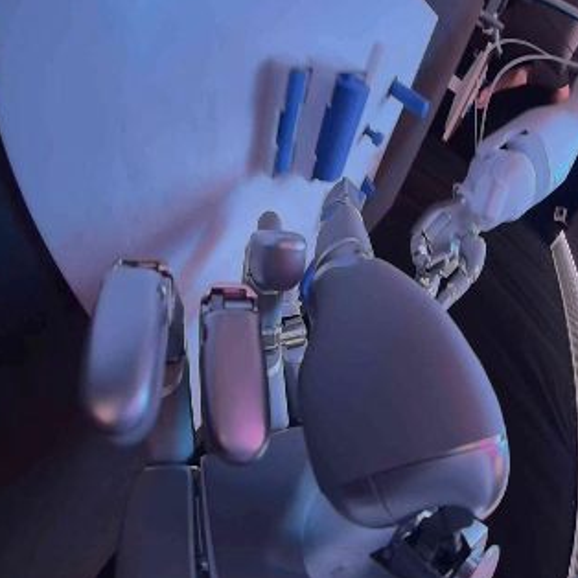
Where along the depth axis is pixel column 210, row 50, counting from the camera? Tell me briefly.
Answer:
Roughly 7.8 cm from the viewpoint.
quick check: pixel column 113, row 183 or pixel column 280, row 140 closer to cam? Tell me briefly.
Answer:
Going with pixel column 113, row 183.
Of pixel column 433, row 11 and pixel column 142, row 162, which is a longer way from the camera? Tell me briefly.
Answer:
That would be pixel column 433, row 11.
If you stretched a string from pixel column 144, row 225 straight to pixel column 317, row 57, how long would it be? Tell me briefly.
Answer:
Around 12.1 cm.
please estimate depth for pixel column 144, row 225
Tell me briefly.
Answer:
10.2 cm from the camera.
